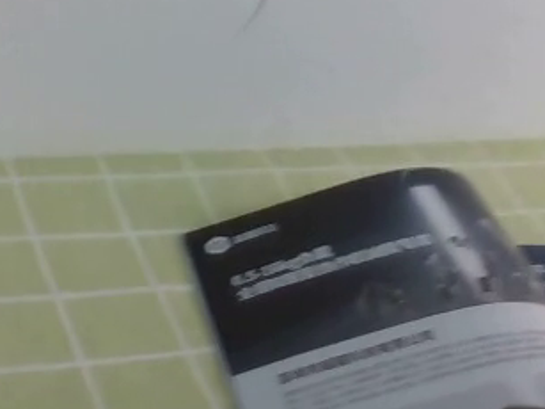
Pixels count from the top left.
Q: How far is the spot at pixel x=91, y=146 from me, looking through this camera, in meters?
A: 0.569 meters
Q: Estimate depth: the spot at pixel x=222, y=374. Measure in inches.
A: 18.2 inches
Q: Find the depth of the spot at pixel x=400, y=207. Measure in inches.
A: 21.5 inches
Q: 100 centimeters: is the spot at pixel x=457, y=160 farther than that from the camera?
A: nope
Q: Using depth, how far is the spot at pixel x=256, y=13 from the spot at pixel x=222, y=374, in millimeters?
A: 200 millimeters
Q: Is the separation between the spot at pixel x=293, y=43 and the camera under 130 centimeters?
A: yep
